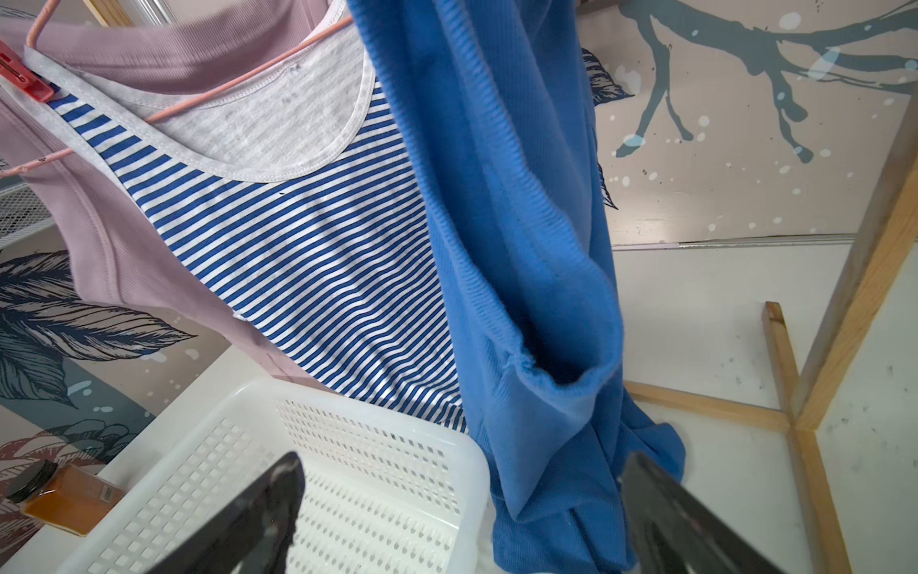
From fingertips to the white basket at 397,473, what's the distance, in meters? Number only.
0.271

